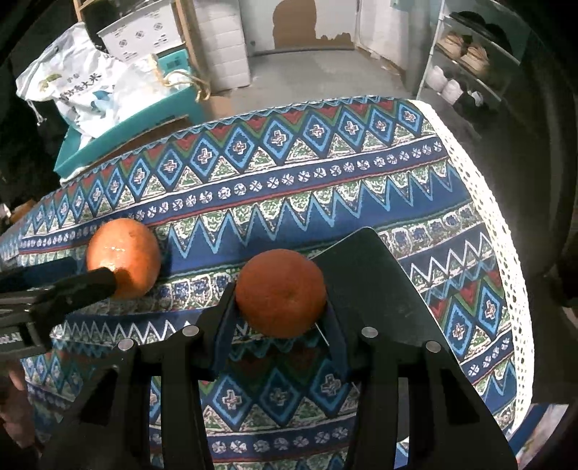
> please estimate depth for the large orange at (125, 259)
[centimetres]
13.2 cm.
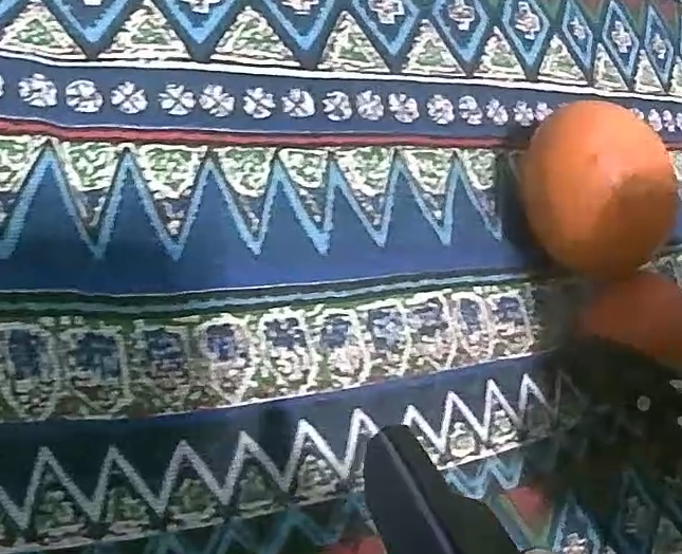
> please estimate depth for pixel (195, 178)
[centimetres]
18.6 cm.
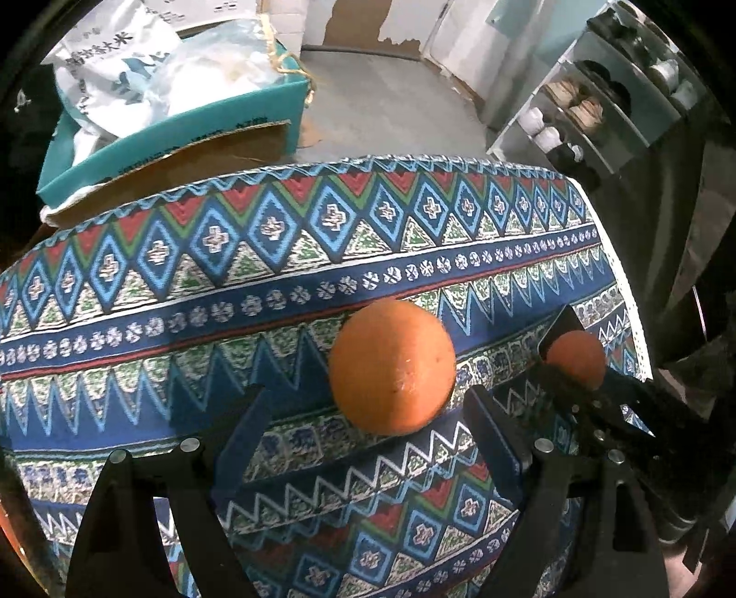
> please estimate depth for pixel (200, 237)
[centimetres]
13.9 cm.
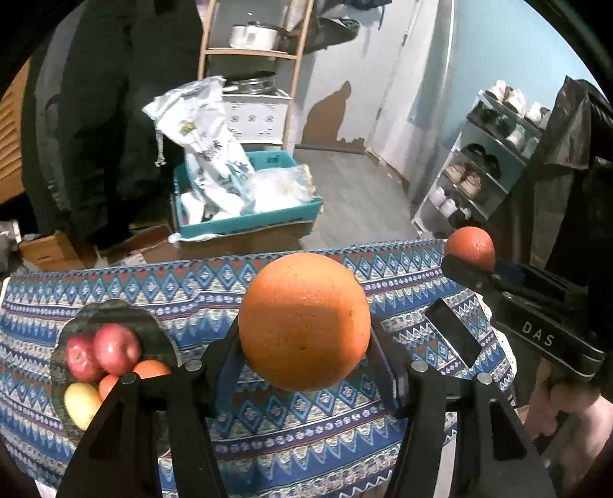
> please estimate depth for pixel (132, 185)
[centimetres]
47.7 cm.
